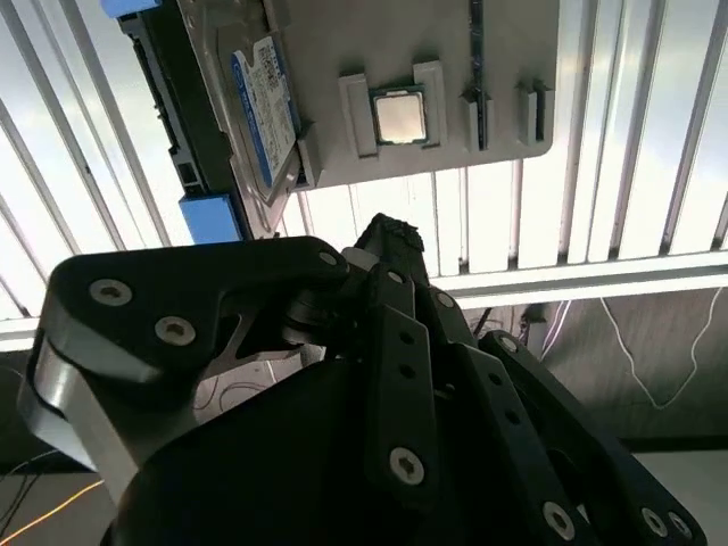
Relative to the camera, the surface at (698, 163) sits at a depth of 32.1 centimeters.
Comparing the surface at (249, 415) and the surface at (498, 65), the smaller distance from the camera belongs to the surface at (249, 415).
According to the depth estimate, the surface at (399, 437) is 6.8 centimeters from the camera.
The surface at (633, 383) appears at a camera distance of 157.4 centimeters.
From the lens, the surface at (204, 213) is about 17.7 centimeters away.
